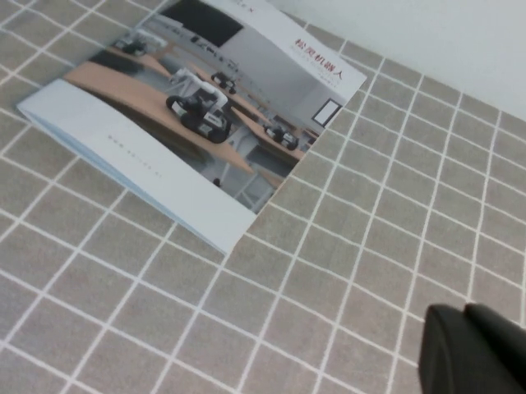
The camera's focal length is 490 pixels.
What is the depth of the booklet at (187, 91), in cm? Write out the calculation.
True span ≈ 21.5 cm
Opposite edges: (120, 38), (290, 171)
Span in the image = √((290 - 120)² + (171 - 38)²) = 216 px
Distance = focal length · true span / span in the image = 490 · 21.5 / 216 = 48.8 cm
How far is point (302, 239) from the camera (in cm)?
41.8
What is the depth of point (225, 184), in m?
0.424
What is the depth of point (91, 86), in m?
0.439
